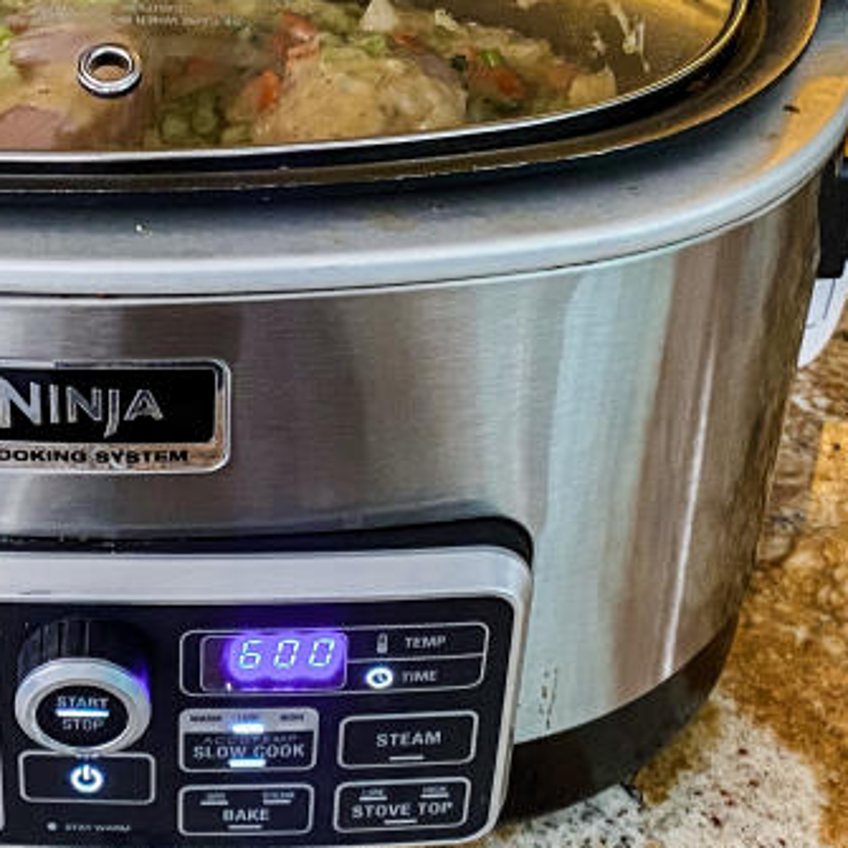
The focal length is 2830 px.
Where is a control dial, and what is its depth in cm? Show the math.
Position in the image: (82, 687)
Opposite edges: (51, 623), (115, 750)
Apparent size = √((115 − 51)² + (750 − 623)²) = 142 px
Real size ≈ 3.5 cm
Depth = focal length × real size ÷ apparent size = 2830 × 3.5 ÷ 142 = 69.8 cm
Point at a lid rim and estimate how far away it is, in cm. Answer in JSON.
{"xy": [117, 158], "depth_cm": 67.0}
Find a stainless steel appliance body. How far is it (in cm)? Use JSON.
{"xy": [299, 302], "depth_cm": 65.9}
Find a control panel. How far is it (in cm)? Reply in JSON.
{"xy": [94, 692], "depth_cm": 70.6}
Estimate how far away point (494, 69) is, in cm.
76.1
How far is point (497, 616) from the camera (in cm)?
70.3
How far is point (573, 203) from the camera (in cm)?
66.5
